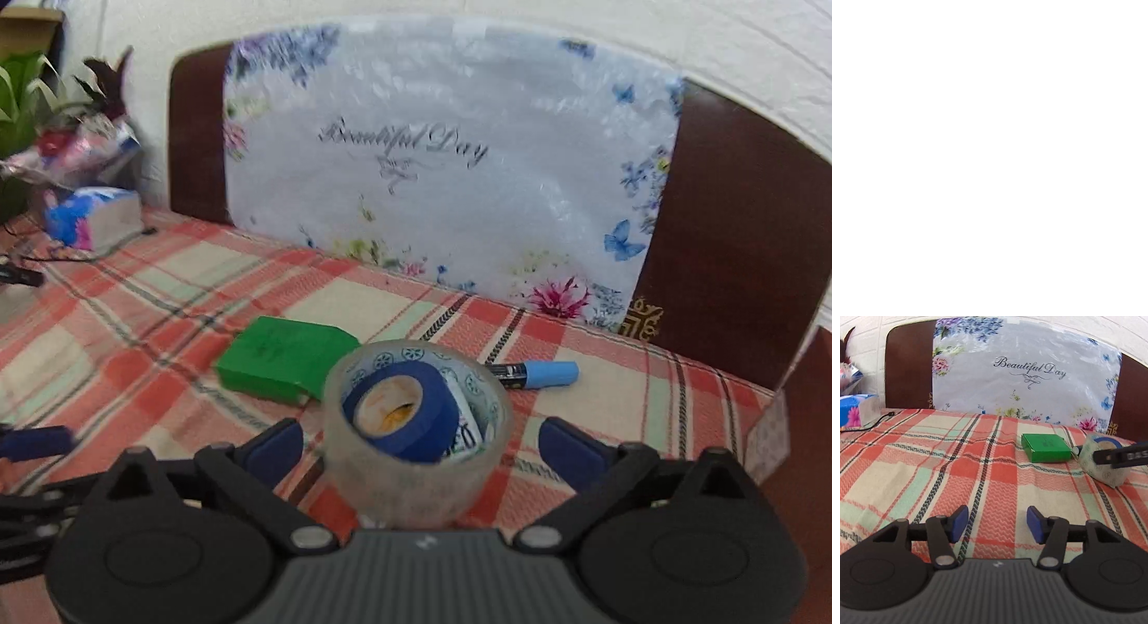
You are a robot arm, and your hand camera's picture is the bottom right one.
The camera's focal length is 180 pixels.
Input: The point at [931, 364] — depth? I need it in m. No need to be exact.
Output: about 0.37 m
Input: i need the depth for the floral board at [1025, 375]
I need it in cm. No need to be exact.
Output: about 37 cm
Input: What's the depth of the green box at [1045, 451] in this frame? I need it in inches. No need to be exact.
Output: about 9 in
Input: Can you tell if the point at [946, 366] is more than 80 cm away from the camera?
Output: no
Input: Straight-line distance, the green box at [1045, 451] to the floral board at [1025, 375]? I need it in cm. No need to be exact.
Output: about 24 cm
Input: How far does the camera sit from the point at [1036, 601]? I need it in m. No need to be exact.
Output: about 0.04 m
